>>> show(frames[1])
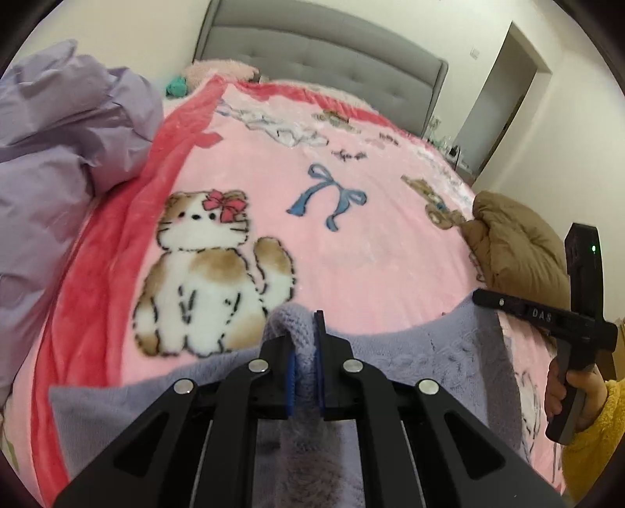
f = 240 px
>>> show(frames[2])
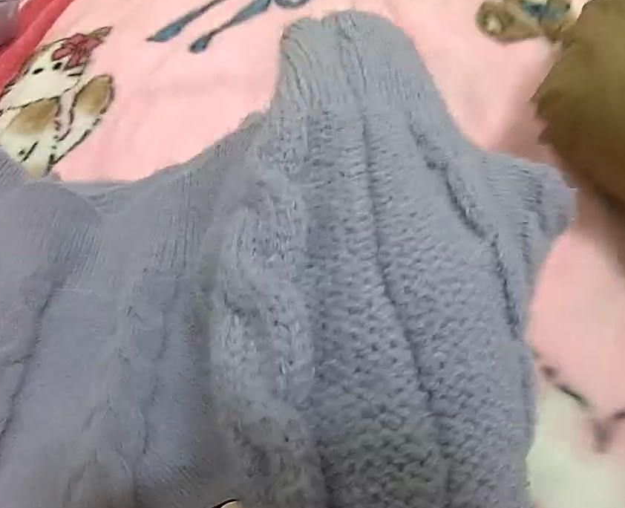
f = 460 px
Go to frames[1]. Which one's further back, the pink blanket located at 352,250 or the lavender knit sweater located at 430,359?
the pink blanket
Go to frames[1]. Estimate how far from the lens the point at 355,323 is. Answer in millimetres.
about 251mm
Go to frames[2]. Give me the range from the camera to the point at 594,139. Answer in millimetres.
about 239mm
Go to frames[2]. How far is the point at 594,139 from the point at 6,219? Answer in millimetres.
about 346mm
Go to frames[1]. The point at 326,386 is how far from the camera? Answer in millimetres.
about 69mm
